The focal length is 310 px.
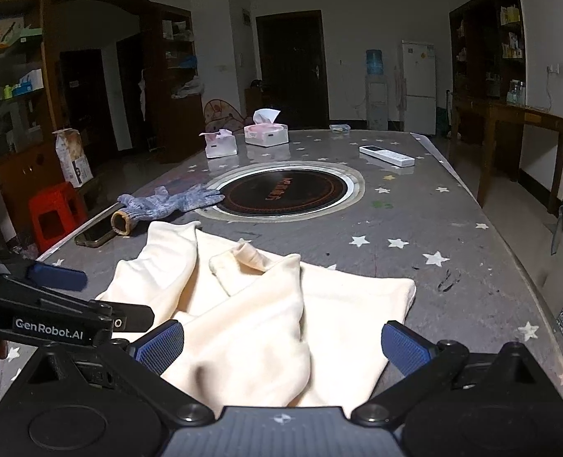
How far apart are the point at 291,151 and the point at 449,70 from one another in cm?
451.1

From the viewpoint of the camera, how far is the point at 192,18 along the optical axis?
3517 millimetres

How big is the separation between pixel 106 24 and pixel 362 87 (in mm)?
3975

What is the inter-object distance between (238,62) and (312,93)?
1.284 meters

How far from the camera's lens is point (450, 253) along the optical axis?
32.0 centimetres

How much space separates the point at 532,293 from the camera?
237 millimetres

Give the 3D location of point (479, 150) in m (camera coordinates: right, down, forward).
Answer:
(2.556, -1.053, 3.298)

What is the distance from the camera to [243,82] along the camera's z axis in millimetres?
4107

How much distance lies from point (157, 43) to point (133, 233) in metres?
3.763

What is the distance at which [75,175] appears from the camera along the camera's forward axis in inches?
72.32

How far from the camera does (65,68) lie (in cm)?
315.8

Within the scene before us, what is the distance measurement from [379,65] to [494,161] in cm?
231.6

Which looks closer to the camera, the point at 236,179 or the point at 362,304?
the point at 362,304

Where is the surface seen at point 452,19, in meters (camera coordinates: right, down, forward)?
(2.557, -3.232, 3.305)

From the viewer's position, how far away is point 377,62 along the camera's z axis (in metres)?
4.038

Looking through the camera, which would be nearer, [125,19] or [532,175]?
[532,175]

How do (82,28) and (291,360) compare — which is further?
(82,28)

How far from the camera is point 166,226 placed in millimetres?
399

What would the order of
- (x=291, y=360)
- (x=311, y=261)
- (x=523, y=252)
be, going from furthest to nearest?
(x=523, y=252), (x=311, y=261), (x=291, y=360)

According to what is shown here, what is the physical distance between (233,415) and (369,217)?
390 millimetres

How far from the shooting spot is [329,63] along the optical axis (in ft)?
14.067

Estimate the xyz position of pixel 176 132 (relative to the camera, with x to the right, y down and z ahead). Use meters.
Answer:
(-1.348, -1.254, 3.676)

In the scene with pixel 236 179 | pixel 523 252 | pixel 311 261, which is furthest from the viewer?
pixel 523 252
